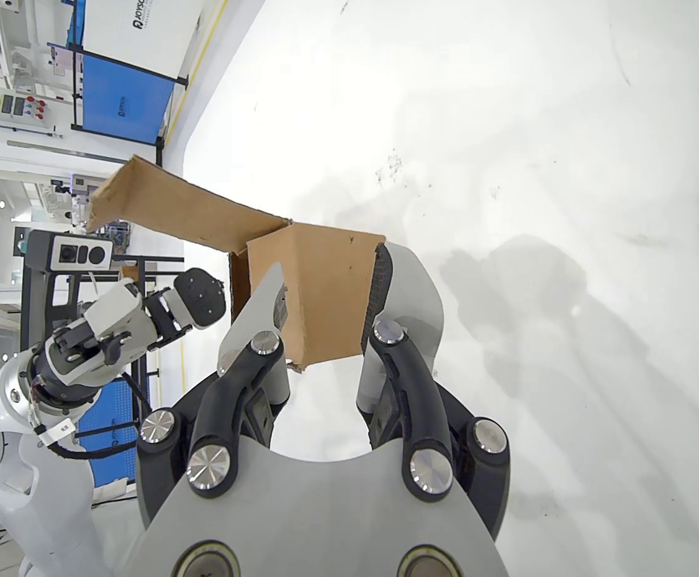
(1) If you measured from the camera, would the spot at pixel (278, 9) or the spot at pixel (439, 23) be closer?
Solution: When the spot at pixel (278, 9) and the spot at pixel (439, 23) are compared by distance to the camera, the closer is the spot at pixel (439, 23).
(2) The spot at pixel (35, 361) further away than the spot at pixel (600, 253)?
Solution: yes
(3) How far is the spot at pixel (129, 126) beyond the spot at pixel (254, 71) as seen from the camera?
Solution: The front-to-back separation from the spot at pixel (254, 71) back to the spot at pixel (129, 126) is 262.5 centimeters.
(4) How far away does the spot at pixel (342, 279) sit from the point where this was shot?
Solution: From where the picture was taken, the spot at pixel (342, 279) is about 16.8 centimeters away.
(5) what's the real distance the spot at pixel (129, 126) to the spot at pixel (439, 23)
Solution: The segment joining the spot at pixel (129, 126) and the spot at pixel (439, 23) has a length of 413.5 centimeters.
